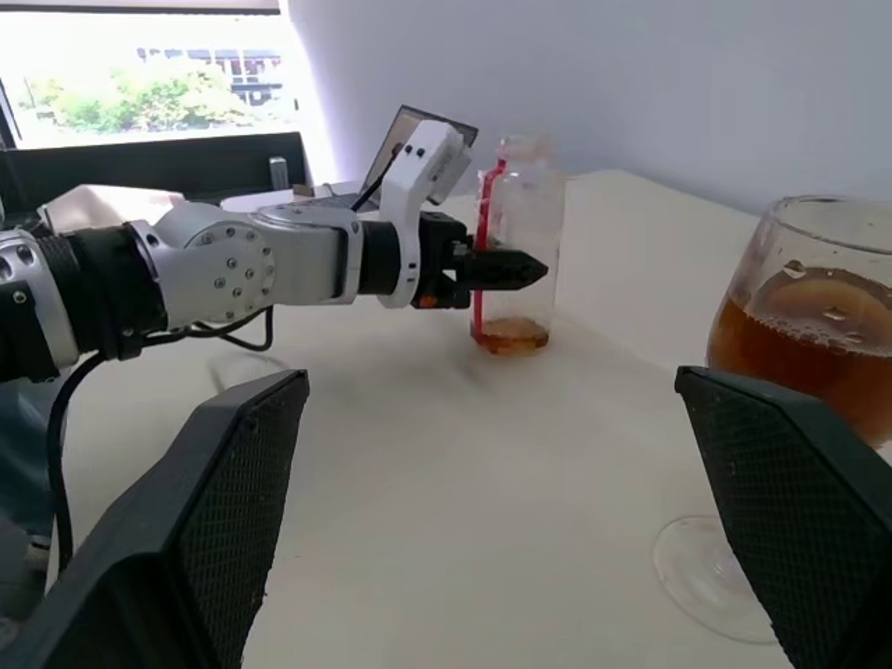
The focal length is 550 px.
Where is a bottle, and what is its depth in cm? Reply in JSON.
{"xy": [521, 191], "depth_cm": 35.7}
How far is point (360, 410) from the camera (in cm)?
35.9
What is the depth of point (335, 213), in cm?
33.5
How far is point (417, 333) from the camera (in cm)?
44.4
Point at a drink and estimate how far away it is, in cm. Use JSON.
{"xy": [509, 337], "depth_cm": 40.8}
